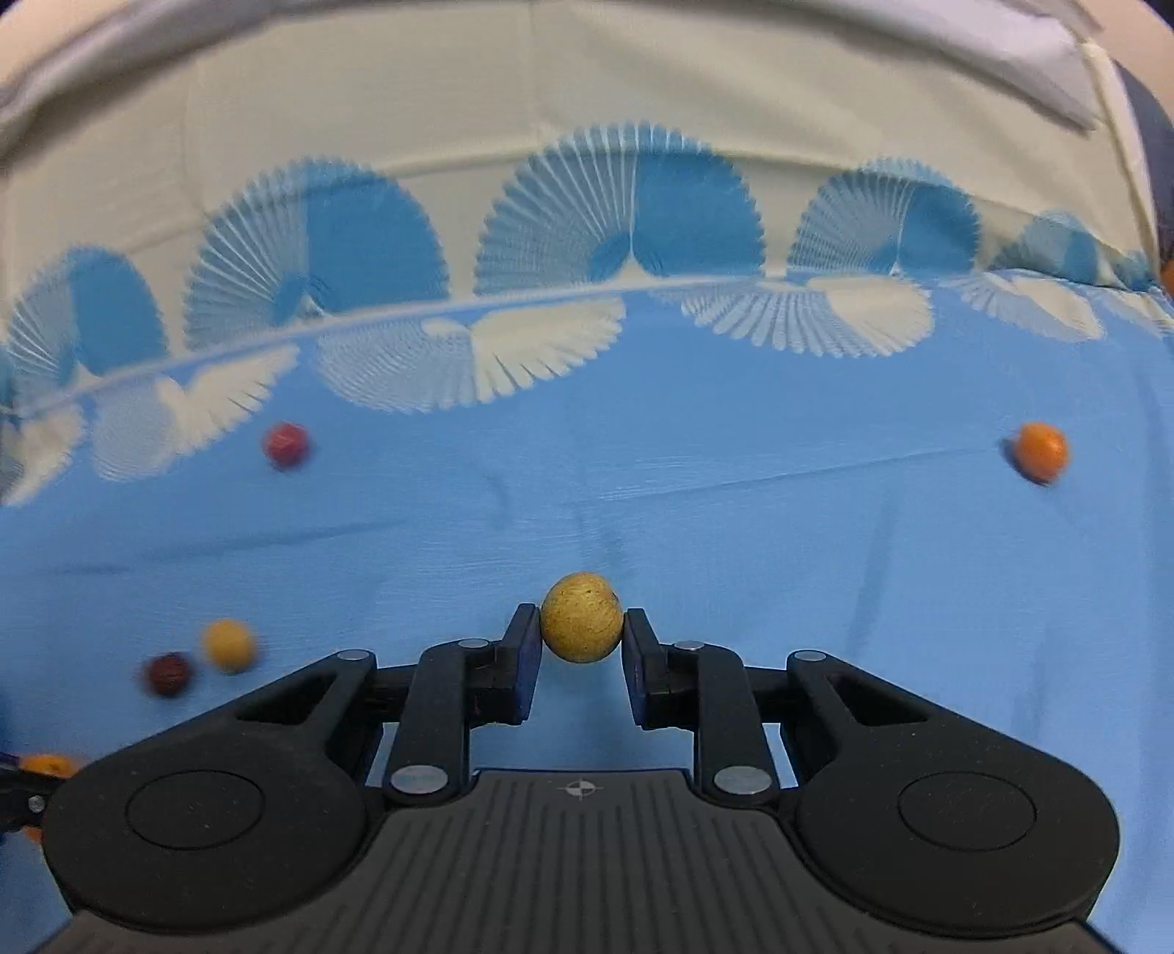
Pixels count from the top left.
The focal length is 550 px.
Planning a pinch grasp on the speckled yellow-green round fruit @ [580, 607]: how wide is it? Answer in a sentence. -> It's about 2.0 centimeters across.
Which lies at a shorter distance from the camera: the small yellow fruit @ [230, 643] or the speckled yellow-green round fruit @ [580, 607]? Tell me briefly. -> Closer: the speckled yellow-green round fruit
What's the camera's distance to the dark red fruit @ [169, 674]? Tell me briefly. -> 19.9 centimeters from the camera.
